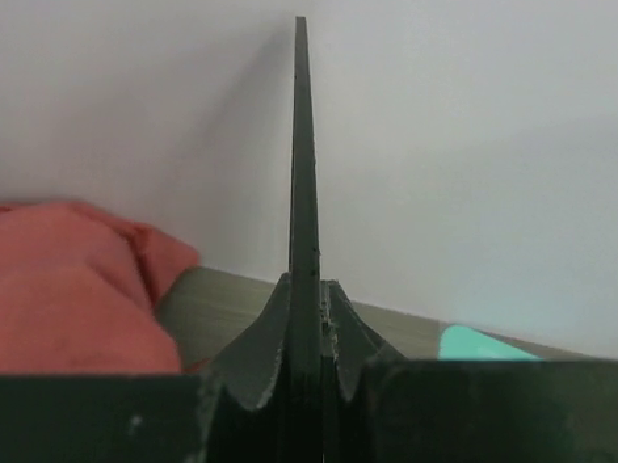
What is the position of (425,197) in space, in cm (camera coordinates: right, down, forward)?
(10.7, -3.1, 47.0)

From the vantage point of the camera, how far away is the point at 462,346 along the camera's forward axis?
685mm

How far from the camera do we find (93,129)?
0.421 meters

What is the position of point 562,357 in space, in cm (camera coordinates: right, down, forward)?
(37.3, 18.6, 74.6)

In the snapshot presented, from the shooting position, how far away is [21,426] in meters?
0.032

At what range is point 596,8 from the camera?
0.304 meters

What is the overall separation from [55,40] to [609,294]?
62.8cm

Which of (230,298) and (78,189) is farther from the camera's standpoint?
(230,298)

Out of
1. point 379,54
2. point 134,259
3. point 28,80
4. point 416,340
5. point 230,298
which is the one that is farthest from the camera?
point 416,340

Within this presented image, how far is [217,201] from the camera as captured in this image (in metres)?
0.495

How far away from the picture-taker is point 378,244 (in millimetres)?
544

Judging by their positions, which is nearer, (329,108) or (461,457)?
(461,457)

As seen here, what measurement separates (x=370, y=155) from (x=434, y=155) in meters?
0.053

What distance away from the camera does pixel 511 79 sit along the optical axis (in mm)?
352

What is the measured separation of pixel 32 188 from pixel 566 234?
522 mm

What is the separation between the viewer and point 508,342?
28.40 inches

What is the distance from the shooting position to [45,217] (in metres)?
0.469

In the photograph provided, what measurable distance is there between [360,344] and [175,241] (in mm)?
480

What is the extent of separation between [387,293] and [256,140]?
0.977 ft

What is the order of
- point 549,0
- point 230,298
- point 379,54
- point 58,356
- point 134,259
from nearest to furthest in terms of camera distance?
point 549,0 < point 379,54 < point 58,356 < point 134,259 < point 230,298

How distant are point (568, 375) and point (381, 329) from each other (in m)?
0.631

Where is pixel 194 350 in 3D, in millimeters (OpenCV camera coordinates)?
(-120, 125, 546)

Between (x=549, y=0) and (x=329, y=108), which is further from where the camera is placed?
(x=329, y=108)
